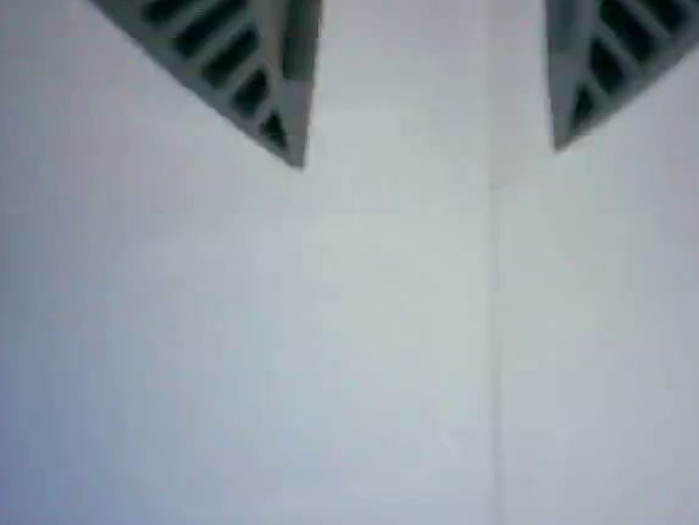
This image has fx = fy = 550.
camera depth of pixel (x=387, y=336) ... 17.5 cm
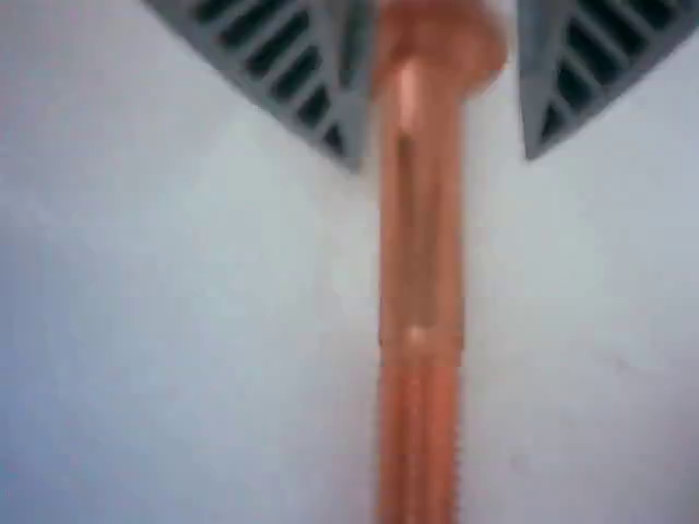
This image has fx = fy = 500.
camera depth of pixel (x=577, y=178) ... 12.2 cm
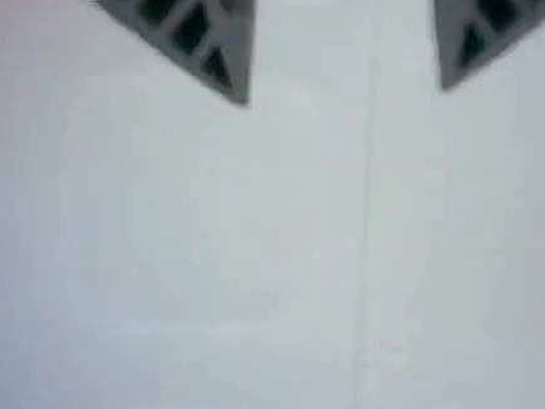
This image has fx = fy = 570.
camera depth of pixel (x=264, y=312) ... 24.6 cm
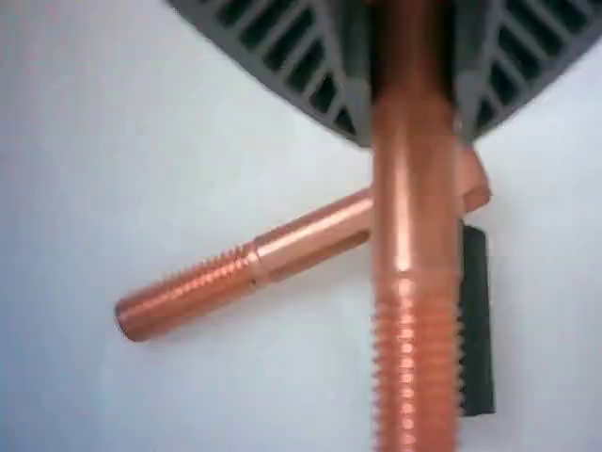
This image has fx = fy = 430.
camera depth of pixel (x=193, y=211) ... 18.3 cm
